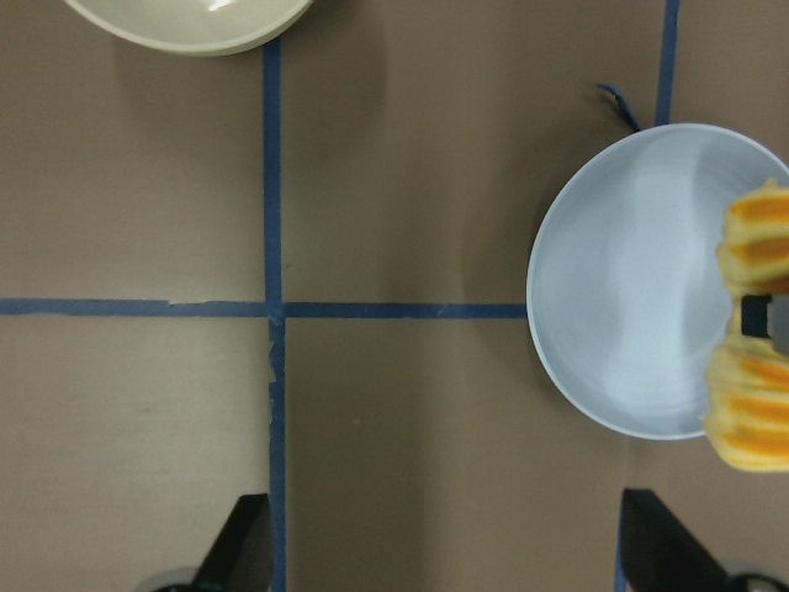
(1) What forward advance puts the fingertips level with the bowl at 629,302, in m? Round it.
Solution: 0.22 m
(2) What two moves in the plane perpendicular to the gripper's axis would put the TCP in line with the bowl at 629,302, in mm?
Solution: 139 mm right, 30 mm up
